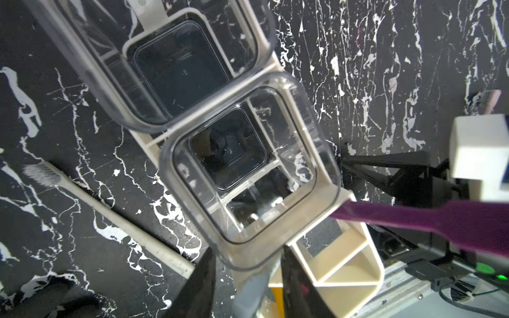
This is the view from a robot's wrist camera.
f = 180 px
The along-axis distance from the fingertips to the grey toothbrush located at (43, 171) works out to 6.1 centimeters.
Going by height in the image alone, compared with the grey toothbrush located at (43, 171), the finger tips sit lower.
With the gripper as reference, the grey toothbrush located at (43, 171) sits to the left.
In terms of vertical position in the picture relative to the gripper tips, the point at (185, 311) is further down.
